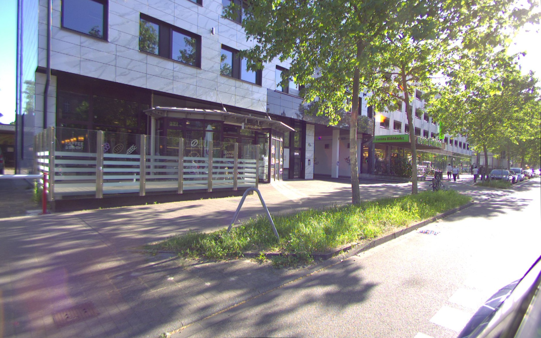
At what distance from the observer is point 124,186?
877cm

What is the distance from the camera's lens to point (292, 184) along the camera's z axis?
52.9 feet

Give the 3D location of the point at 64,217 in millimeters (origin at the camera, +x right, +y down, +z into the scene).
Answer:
(-4729, 1169, 6540)

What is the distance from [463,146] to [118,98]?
71215 mm

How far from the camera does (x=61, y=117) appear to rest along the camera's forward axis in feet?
38.5

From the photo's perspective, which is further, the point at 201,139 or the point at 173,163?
the point at 201,139

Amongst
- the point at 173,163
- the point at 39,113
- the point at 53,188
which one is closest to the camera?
the point at 53,188

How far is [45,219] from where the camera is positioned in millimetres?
6277

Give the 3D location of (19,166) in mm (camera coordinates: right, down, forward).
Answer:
(-16060, 39, 18129)

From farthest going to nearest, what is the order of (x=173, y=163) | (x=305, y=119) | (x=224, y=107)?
(x=305, y=119)
(x=224, y=107)
(x=173, y=163)

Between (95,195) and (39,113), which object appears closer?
(95,195)

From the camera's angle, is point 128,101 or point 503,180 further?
point 503,180

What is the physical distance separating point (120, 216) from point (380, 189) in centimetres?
1295

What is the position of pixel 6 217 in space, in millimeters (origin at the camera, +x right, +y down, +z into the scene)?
(-6041, 1144, 6495)

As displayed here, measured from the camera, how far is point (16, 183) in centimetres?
1150

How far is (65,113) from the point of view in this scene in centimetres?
1117

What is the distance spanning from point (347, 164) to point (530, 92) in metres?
14.9

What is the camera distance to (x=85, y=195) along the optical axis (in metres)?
7.64

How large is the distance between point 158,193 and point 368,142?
962 inches

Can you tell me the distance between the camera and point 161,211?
751 centimetres

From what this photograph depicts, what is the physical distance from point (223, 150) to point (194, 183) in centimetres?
576

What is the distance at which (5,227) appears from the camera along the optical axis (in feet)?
18.0

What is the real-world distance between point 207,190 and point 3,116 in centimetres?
4921
